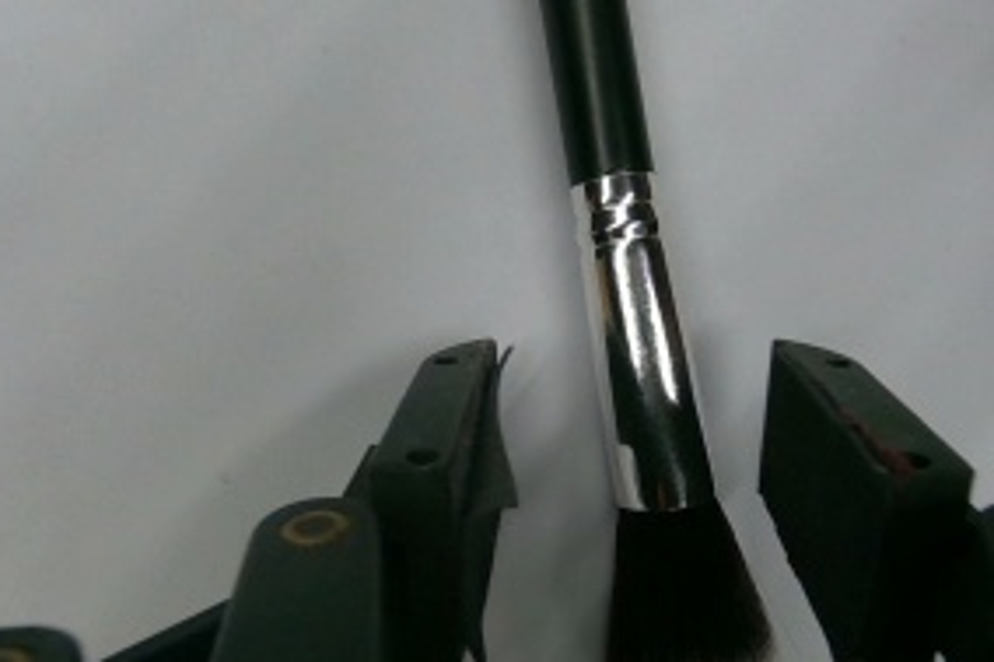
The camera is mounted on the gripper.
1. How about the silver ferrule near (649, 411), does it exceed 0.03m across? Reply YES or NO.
NO
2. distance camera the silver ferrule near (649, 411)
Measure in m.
around 0.103m
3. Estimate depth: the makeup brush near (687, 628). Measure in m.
around 0.101m
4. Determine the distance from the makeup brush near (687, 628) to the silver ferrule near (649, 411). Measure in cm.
around 2.9cm
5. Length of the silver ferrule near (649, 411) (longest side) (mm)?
around 45mm
